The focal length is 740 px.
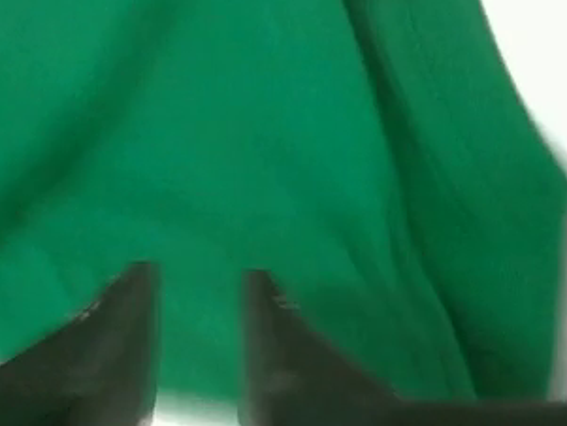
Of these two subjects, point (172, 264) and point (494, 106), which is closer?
point (494, 106)

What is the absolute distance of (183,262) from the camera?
21.4cm

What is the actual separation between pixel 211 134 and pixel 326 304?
57 millimetres

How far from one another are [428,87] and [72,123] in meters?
0.107

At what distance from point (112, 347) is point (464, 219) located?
0.354 feet

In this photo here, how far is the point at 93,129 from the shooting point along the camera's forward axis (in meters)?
0.222

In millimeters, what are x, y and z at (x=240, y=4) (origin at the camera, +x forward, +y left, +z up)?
(200, 12, 57)

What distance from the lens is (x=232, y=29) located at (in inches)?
7.97

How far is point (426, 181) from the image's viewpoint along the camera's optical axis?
186mm

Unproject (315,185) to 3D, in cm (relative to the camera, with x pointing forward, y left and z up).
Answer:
(19.9, -0.8, 0.7)

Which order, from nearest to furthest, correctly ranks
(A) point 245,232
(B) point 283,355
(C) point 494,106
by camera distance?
(B) point 283,355 → (C) point 494,106 → (A) point 245,232

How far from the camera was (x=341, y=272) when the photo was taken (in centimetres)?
19.8

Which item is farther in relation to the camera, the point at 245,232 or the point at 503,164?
the point at 245,232

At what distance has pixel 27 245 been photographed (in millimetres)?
238

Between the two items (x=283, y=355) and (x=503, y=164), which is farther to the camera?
(x=503, y=164)

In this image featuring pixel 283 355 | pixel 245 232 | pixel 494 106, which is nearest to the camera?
pixel 283 355

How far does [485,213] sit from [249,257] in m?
0.064

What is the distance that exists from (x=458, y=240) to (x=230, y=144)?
0.221 ft

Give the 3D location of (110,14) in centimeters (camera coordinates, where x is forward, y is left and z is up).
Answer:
(21.1, 5.1, 5.8)

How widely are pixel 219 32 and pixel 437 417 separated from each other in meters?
0.180

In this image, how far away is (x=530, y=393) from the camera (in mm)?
184

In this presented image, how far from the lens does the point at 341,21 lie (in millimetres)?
190

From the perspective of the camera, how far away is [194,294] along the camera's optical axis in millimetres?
213
